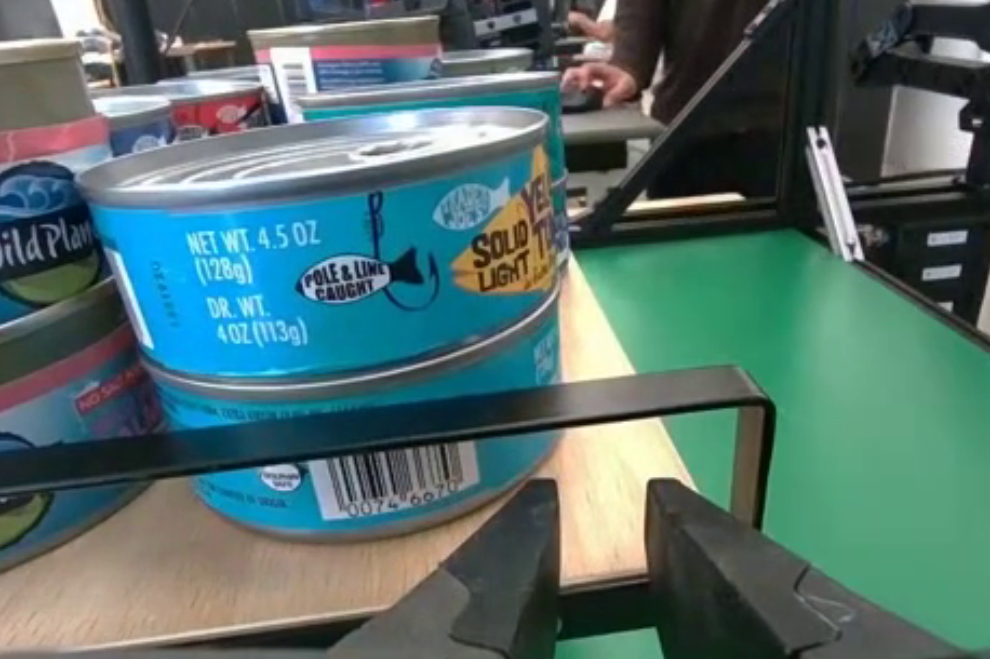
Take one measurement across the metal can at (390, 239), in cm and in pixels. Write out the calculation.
Physical size ≈ 7.7 cm
Edges: (116, 275), (552, 219)
Apparent size = √((552 - 116)² + (275 - 219)²) = 440 px
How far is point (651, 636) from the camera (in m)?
0.281
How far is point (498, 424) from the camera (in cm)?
10.8
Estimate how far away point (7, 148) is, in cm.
11.9
